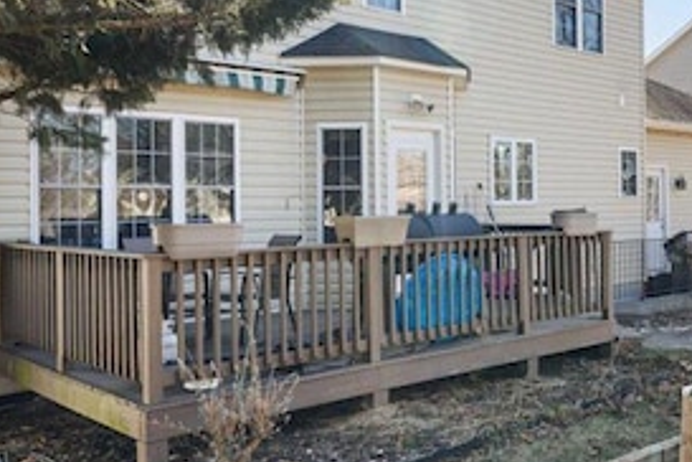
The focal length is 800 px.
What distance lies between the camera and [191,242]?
5.65 meters

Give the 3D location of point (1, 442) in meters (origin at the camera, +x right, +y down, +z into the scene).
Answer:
(-2.68, 1.65, 7.18)

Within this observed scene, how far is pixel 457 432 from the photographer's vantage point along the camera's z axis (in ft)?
21.1

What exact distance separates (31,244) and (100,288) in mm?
1742

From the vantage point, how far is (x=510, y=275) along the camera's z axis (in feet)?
26.1

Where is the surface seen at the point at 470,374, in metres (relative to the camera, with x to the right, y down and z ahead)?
(1.29, 1.44, 8.21)

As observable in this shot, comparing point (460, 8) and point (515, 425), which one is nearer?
point (515, 425)

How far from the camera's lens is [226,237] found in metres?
5.79

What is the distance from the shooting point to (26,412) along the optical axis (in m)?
8.18

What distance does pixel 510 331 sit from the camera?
26.1 ft

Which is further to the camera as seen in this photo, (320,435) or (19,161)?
(19,161)

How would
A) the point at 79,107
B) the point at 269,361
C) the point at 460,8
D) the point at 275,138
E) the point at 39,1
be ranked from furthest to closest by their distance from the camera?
the point at 460,8, the point at 275,138, the point at 79,107, the point at 269,361, the point at 39,1

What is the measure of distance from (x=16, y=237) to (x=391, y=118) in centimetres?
468

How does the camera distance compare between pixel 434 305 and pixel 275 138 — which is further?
pixel 275 138

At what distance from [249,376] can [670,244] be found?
10.2 m

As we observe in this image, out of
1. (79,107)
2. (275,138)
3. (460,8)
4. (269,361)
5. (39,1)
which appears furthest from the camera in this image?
(460,8)

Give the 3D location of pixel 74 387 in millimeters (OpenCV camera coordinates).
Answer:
(-1968, 1134, 6588)

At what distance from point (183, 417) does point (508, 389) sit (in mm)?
3224

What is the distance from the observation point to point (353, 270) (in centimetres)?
671

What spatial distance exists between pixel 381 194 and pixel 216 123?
2414mm

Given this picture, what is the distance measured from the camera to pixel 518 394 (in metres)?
7.47

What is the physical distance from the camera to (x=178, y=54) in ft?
20.4

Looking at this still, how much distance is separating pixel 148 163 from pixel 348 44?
3.06 m
